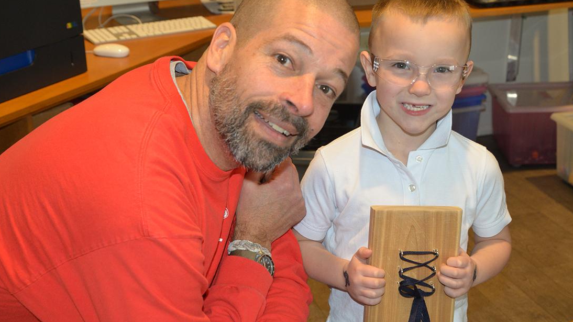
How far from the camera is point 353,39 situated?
47.7 inches

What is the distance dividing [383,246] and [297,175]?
29 cm

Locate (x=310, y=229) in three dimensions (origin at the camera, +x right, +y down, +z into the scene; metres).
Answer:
(0.05, 0.15, 1.42)

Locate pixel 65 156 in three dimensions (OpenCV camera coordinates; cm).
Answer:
(-33, -1, 101)

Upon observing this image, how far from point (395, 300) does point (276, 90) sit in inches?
18.2

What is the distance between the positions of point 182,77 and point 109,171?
359 millimetres

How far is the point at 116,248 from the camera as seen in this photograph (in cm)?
95

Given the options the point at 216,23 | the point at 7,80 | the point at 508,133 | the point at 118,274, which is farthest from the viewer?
the point at 508,133

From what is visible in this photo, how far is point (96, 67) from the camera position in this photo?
228cm

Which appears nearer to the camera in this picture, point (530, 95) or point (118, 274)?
point (118, 274)

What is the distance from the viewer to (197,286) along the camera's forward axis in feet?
3.37

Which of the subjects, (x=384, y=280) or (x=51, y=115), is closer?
(x=384, y=280)

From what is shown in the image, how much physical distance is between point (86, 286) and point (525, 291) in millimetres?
1981

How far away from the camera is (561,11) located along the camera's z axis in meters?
3.73

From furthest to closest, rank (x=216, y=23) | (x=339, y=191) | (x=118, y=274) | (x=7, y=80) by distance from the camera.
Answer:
(x=216, y=23), (x=7, y=80), (x=339, y=191), (x=118, y=274)

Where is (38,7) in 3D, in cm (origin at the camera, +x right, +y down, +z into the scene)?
(-74, -46, 199)

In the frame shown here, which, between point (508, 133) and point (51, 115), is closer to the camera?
point (51, 115)

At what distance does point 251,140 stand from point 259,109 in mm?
54

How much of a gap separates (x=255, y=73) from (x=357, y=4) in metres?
2.03

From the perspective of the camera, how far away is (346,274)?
1313 millimetres

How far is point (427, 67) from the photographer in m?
1.34

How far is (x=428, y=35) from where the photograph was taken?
134cm

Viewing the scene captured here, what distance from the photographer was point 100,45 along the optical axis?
2.43 metres
